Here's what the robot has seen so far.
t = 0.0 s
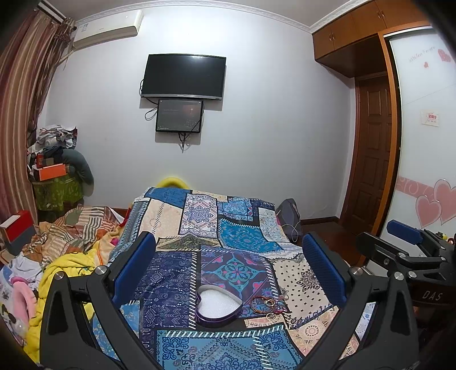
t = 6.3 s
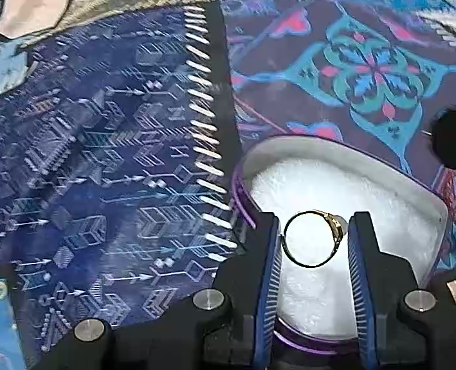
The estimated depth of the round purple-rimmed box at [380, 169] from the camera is 0.18 m.
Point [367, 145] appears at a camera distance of 0.22 m.
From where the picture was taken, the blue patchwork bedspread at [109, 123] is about 0.22 m away.
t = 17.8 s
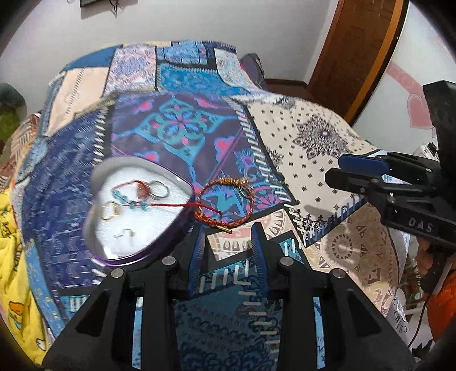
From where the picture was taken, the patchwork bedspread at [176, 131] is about 0.20 m away.
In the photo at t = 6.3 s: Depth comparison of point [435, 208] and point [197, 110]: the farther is point [197, 110].
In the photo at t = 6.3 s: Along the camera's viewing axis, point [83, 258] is 0.18 m out.
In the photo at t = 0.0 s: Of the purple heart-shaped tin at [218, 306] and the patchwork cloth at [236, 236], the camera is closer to the purple heart-shaped tin.
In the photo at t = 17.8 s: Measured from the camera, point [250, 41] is 1.19 m away.
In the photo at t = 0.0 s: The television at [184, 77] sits 1.30 m from the camera.
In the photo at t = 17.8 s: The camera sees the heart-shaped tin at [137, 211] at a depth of 0.13 m.
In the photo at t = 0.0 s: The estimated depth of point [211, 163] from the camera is 1.62 m.
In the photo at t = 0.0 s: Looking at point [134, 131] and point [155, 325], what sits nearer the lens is point [155, 325].
